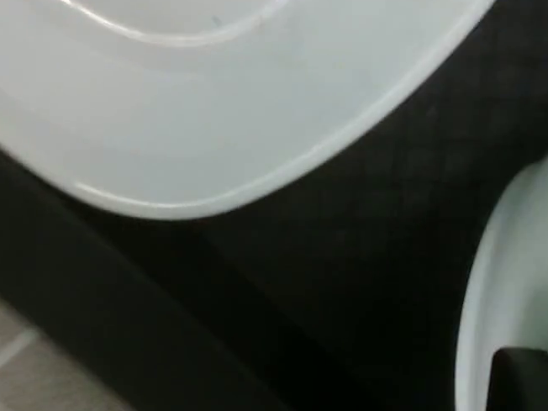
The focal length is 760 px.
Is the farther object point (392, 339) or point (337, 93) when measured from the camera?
point (392, 339)

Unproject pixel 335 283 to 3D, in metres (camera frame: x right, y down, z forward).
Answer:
(0.016, 0.020, 0.195)

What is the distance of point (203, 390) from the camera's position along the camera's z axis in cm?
17.5

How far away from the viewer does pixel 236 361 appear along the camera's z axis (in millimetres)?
174

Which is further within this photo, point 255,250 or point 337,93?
point 255,250

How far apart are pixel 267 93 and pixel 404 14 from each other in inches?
1.31

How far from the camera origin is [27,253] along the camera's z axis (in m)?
0.16

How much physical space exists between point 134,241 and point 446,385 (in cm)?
9.6

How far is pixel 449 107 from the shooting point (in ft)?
0.61

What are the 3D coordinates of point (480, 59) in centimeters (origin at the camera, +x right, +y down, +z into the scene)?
(5.0, -3.5, 18.3)

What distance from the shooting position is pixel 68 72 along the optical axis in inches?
6.26

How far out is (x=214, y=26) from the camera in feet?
0.55

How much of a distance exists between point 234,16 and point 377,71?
0.115 feet

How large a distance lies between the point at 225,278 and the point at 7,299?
2.03 inches

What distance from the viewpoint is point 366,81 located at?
15.9 centimetres

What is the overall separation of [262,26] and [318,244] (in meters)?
0.06

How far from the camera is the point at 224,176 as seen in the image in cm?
15.8

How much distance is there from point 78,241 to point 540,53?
117mm

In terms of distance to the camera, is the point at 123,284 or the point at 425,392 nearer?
the point at 123,284

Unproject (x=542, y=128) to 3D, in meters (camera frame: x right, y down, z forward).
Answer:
(0.068, -0.020, 0.192)

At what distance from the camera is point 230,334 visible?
0.584ft
